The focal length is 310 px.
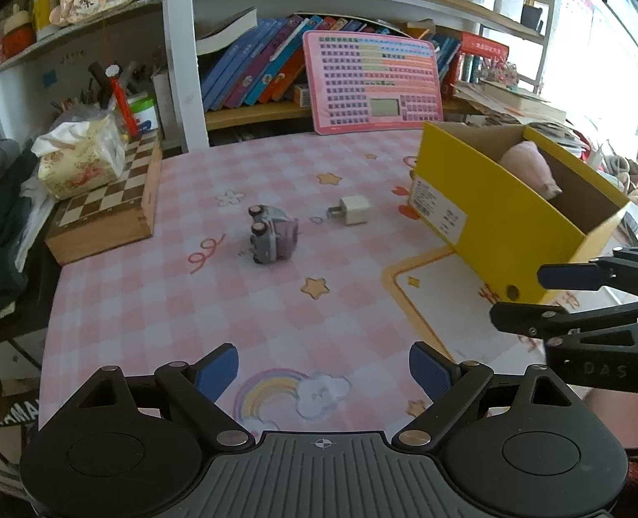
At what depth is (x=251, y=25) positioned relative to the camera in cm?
43.2

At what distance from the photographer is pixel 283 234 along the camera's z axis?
29.7 cm

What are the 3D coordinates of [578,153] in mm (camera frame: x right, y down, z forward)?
(699, -297, 589)

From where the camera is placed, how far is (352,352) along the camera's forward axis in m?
0.245

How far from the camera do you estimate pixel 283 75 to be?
55.6cm

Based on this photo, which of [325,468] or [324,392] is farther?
[324,392]

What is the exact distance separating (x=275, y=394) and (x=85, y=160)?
352 millimetres

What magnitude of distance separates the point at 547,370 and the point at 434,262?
256 millimetres

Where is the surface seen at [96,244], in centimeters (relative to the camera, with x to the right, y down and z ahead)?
(-27.3, -2.1, 31.1)

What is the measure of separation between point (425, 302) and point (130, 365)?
0.906 ft

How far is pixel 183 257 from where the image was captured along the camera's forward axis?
1.046 ft

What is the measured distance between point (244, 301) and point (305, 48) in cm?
48.5

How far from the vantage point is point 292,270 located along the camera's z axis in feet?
1.012

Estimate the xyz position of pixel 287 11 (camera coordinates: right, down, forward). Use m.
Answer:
(-0.079, -0.606, 0.579)

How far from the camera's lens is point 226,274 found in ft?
0.993

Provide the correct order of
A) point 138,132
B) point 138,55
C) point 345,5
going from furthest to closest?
point 345,5, point 138,55, point 138,132

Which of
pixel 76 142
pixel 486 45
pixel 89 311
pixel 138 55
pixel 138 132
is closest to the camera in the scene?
pixel 89 311

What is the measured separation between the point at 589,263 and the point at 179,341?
1.068 feet

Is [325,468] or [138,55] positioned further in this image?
[138,55]

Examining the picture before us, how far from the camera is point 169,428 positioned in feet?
0.190

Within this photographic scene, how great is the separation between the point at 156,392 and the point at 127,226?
0.306 meters

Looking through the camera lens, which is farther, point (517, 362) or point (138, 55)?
point (138, 55)

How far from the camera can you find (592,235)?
0.619ft
